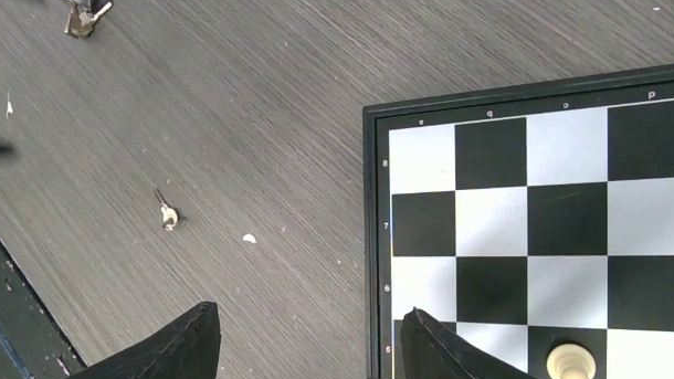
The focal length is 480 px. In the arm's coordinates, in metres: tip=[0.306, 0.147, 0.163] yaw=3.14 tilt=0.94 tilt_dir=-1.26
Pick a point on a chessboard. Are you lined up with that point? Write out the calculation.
Chessboard: pixel (556, 161)
Going straight down, the gripper lands at: (405, 291)
Error right in the picture ≈ 0.077 m
Error up in the picture ≈ 0.067 m
Picture right, in the arm's axes = (cos(yaw), sin(yaw)) = (cos(3.14), sin(3.14)) = (-1.000, 0.002)
Picture up, in the arm's axes = (-sin(yaw), cos(yaw)) = (-0.002, -1.000)
Move = error right · picture right + error up · picture up = 0.077 · (-1.000, 0.002) + 0.067 · (-0.002, -1.000) = (-0.077, -0.067) m
Goal = tip + move = (0.306, 0.147) + (-0.077, -0.067) = (0.229, 0.080) m
Distance to move = √((-0.077)² + (-0.067)²) = 0.102 m
Lined up (within 0.02 m)? 0.102 ≥ 0.02, so no
